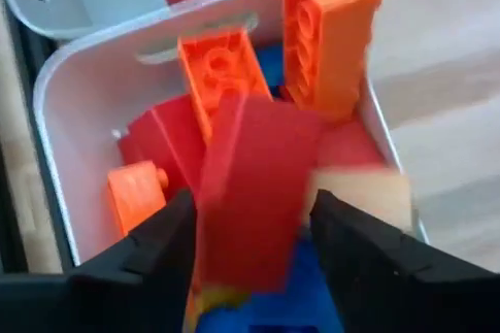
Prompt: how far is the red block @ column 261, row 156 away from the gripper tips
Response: About 1.9 cm

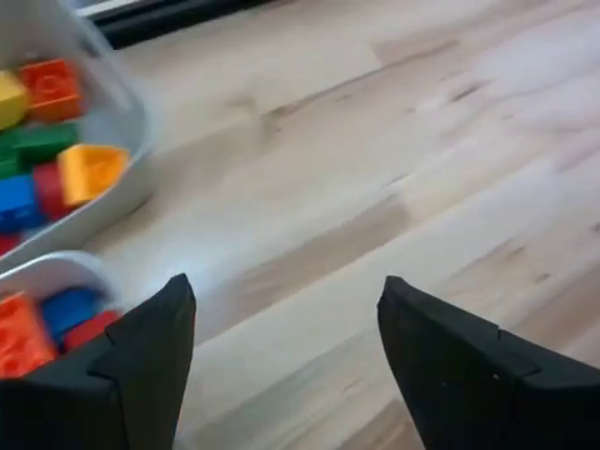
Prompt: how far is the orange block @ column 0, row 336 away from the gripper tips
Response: About 15.2 cm

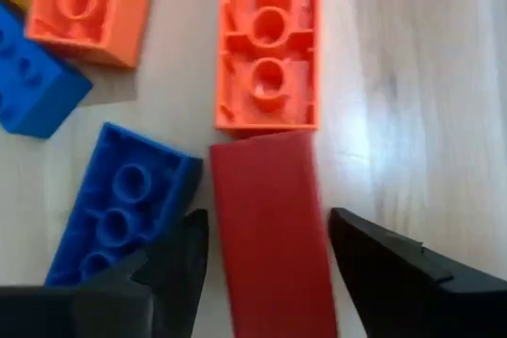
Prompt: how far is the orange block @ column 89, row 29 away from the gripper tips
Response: About 9.3 cm

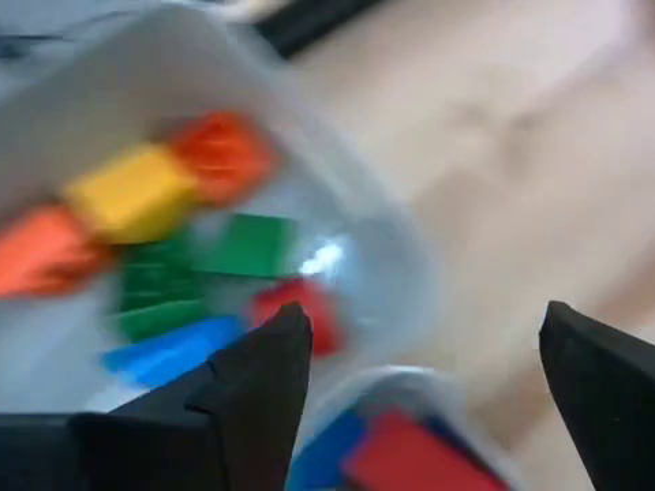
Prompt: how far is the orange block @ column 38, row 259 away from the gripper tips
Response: About 15.2 cm

